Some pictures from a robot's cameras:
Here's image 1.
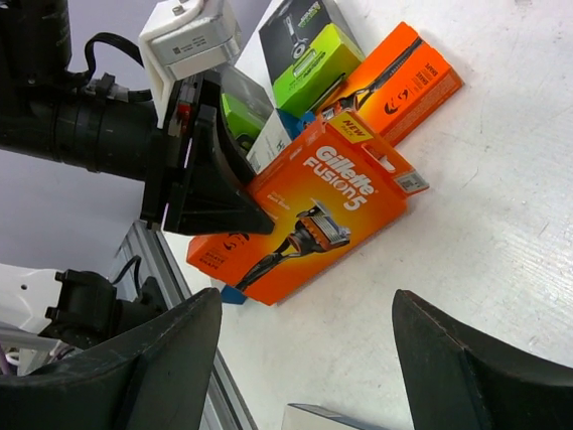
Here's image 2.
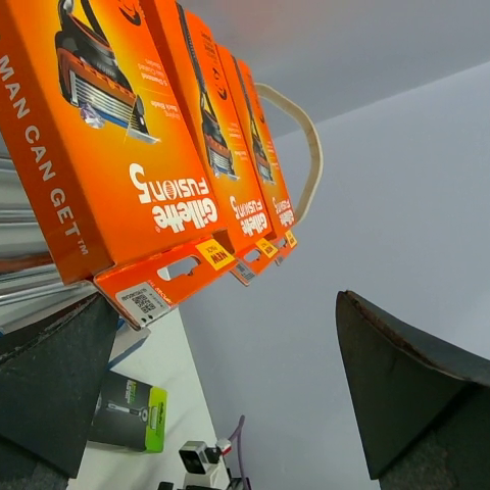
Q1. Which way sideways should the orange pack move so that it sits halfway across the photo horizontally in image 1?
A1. Left

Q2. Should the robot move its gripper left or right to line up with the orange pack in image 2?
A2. Left

